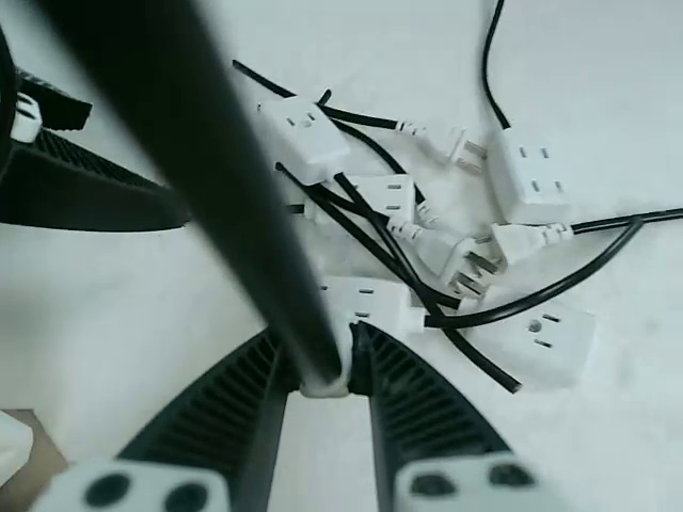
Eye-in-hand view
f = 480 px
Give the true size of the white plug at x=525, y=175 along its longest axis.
around 4.9 centimeters
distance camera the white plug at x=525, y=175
around 22.8 centimeters
